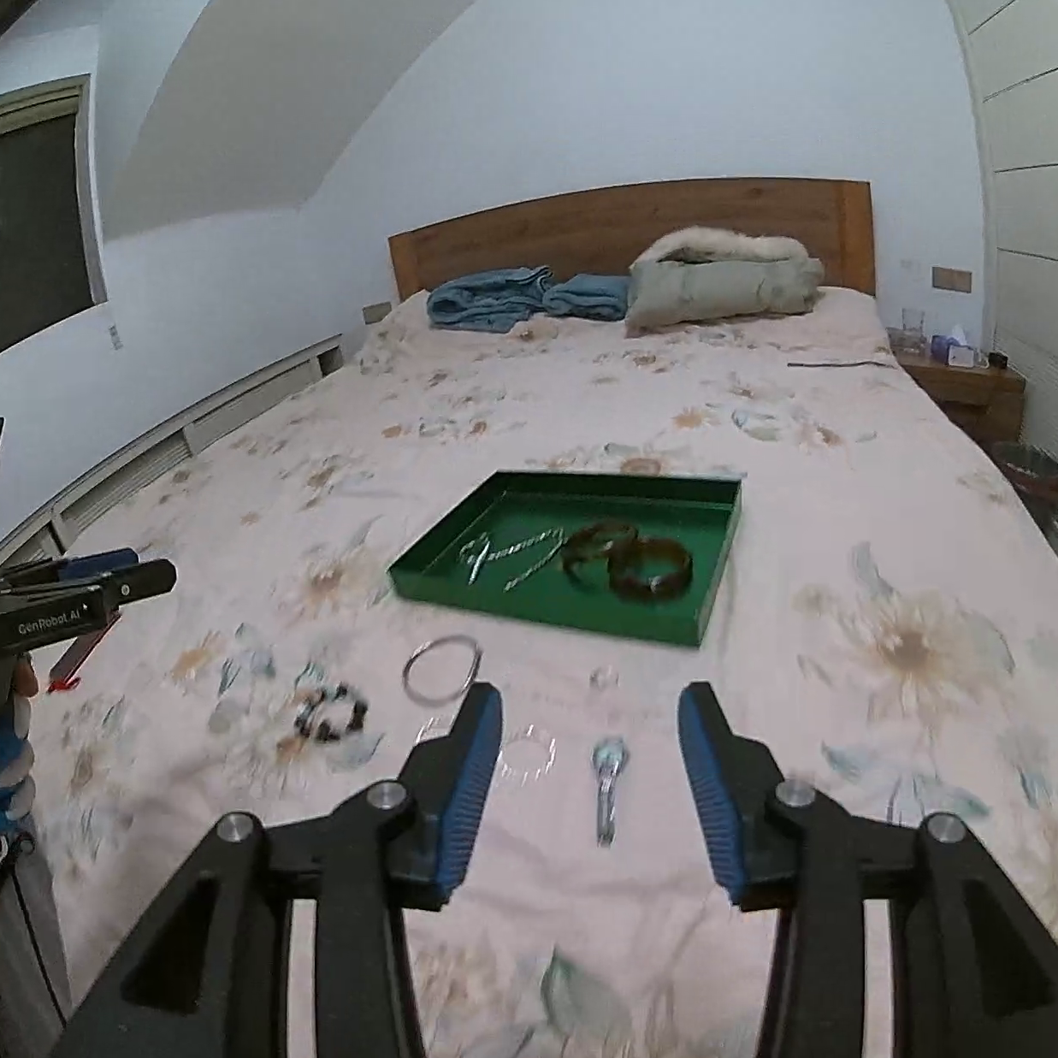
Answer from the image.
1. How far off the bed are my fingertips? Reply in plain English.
The drop is 177 millimeters.
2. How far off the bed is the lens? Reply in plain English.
It's 279 millimeters up.
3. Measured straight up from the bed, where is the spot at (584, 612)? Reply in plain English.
It's 18 millimeters up.
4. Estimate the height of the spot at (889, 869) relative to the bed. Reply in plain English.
It's 198 millimeters up.
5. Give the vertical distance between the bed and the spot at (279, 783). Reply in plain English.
Its height is 0 millimeters.
